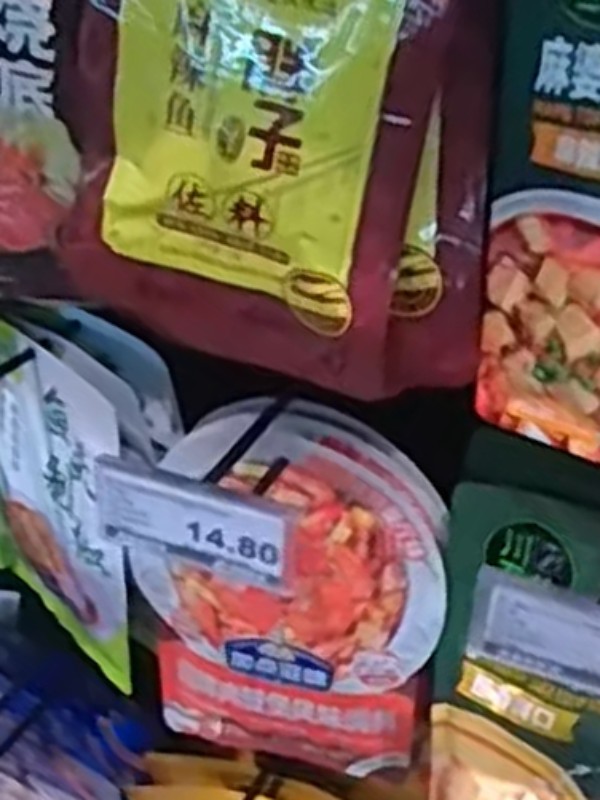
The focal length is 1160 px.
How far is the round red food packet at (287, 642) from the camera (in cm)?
67.3
